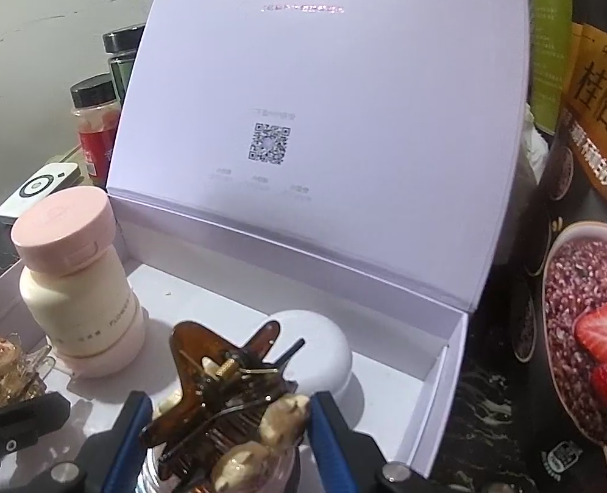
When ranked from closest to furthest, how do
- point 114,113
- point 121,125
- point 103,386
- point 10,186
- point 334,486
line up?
point 334,486 → point 103,386 → point 121,125 → point 114,113 → point 10,186

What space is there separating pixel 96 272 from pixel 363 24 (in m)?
0.171

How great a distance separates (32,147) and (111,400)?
1.803 feet

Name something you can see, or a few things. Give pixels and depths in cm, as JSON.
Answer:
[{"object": "brown hair clip", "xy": [232, 399], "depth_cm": 9.9}]

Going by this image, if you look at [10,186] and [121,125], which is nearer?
[121,125]

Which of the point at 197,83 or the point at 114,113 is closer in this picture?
the point at 197,83

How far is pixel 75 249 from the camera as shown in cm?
13.5

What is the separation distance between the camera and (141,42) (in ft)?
0.673

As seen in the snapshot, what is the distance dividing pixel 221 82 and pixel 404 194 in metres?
0.110

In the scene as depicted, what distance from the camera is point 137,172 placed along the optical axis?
20.9 centimetres

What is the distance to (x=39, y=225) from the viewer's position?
0.136 m

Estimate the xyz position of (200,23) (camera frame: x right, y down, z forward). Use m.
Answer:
(-0.053, -0.135, 0.188)

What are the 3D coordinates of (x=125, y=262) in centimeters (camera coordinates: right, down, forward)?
(-12.6, 0.9, 24.4)

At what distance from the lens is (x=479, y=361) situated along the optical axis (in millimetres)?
198

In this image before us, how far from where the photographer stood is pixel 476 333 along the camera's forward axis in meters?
0.213

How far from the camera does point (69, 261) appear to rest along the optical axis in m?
0.135

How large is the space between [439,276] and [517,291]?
0.074m

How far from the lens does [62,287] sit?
0.137 meters
